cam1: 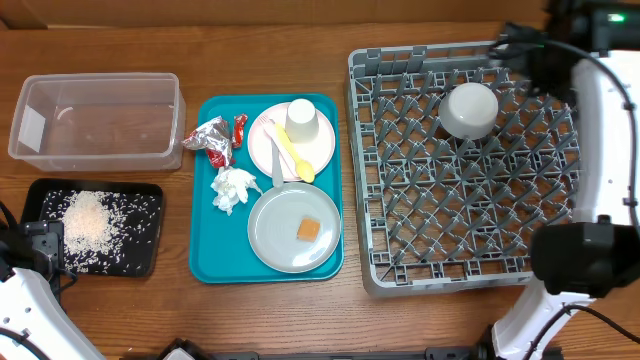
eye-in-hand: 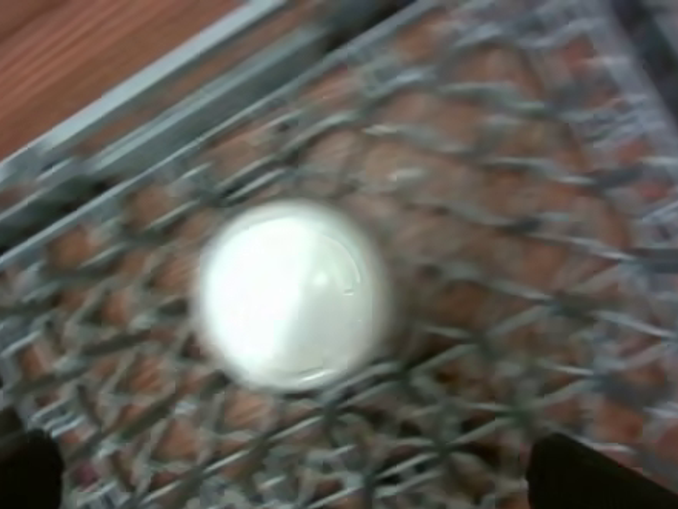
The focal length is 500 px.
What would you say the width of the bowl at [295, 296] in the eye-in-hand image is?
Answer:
I'd estimate 10.2 cm.
